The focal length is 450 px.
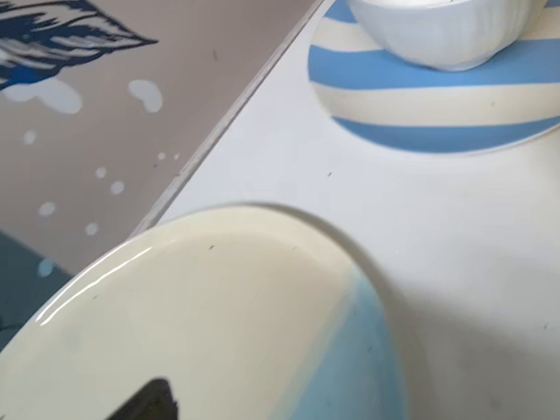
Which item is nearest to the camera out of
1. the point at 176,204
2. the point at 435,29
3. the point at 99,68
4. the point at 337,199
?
the point at 435,29

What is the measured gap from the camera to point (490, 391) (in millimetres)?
163

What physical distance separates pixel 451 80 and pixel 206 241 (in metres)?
0.157

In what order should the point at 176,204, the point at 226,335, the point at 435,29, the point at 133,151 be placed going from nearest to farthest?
the point at 435,29
the point at 226,335
the point at 176,204
the point at 133,151

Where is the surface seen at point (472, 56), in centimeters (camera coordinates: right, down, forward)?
(9.6, -7.2, 20.6)

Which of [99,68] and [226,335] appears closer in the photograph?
[226,335]

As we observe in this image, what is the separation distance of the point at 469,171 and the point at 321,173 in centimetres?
8.2

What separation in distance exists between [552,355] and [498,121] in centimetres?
11.0

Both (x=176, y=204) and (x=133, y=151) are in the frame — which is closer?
(x=176, y=204)

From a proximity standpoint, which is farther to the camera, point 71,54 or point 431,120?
point 71,54

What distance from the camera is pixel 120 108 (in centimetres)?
33.7

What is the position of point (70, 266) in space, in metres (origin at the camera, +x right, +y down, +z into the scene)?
(-0.128, 0.031, 0.344)

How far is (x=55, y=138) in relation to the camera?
314 millimetres

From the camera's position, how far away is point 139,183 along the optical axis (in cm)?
36.2

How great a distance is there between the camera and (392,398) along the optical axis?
0.171m

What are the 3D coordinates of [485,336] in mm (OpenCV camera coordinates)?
(81, 47, 173)

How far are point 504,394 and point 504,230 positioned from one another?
0.063m

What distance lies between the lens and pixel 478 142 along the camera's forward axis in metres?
0.210

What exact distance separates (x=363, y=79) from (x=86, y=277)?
0.180 meters

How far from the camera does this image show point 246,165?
0.932 ft

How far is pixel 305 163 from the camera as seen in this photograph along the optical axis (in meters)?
0.263

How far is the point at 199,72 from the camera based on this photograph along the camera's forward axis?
37.4 cm
